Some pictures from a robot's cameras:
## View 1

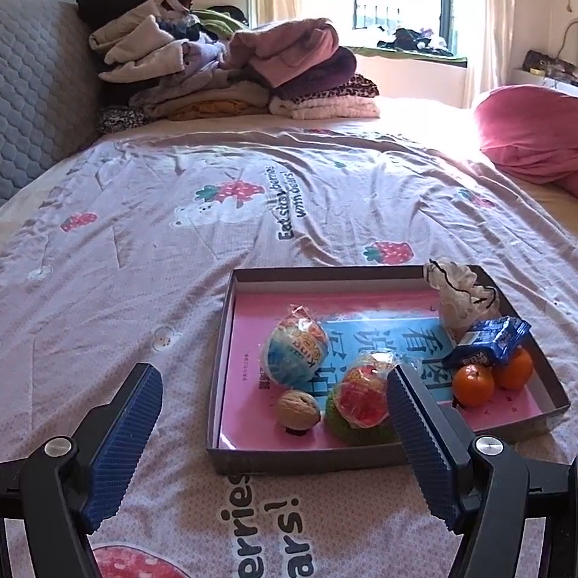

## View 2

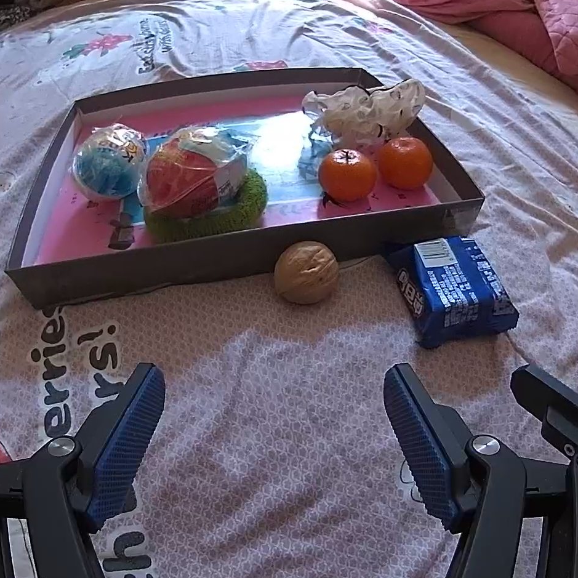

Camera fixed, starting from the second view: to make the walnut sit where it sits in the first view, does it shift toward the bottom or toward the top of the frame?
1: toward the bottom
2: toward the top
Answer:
1
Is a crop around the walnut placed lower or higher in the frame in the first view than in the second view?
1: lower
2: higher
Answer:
1
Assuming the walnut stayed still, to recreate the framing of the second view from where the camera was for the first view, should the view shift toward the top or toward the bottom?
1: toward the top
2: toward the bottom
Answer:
2
